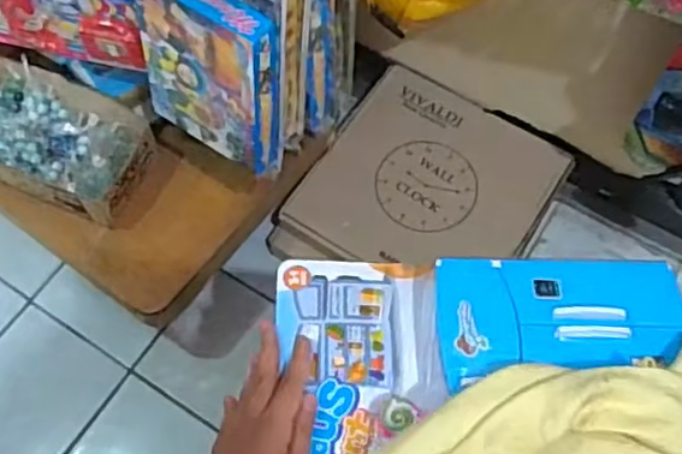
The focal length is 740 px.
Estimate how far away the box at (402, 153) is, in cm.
110.2
